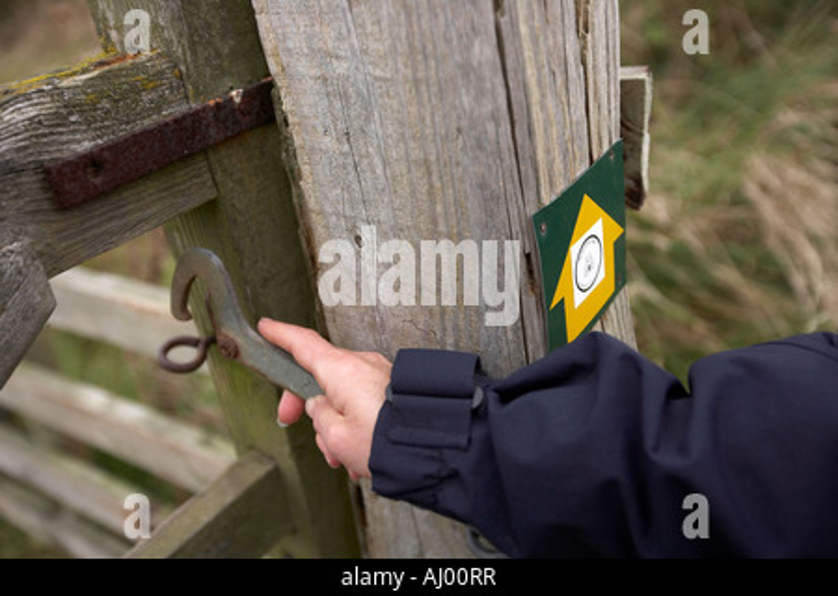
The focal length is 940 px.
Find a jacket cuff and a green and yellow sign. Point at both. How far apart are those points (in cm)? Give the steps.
Jacket cuff: at (423, 421), depth ≈ 68.4 cm
Green and yellow sign: at (583, 248), depth ≈ 74.1 cm
Offset in the image plane ≈ 18.0 cm
Depth offset = 74.1 - 68.4 = 5.7 cm
Straight-line distance = √(offset in the image plane² + depth offset²) = √(18.0² + 5.7²) = 18.9 cm
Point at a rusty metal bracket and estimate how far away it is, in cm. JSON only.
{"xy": [157, 146], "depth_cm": 68.6}
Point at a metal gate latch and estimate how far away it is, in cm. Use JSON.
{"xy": [228, 328], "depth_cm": 77.2}
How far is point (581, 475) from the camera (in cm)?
64.4
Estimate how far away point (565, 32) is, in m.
0.66
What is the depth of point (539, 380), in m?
0.68
